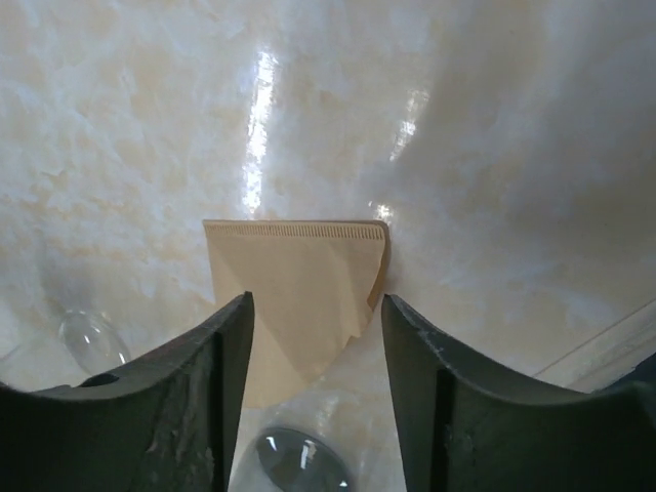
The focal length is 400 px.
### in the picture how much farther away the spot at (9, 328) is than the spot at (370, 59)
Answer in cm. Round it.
It's 23 centimeters farther away.

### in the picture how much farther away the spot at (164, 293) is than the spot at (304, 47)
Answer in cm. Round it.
It's 11 centimeters farther away.

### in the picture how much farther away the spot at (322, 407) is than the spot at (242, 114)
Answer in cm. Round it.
It's 6 centimeters farther away.

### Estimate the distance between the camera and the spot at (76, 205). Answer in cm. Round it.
The camera is 29 centimeters from the spot at (76, 205).

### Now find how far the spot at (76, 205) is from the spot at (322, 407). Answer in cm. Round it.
My estimate is 23 centimeters.

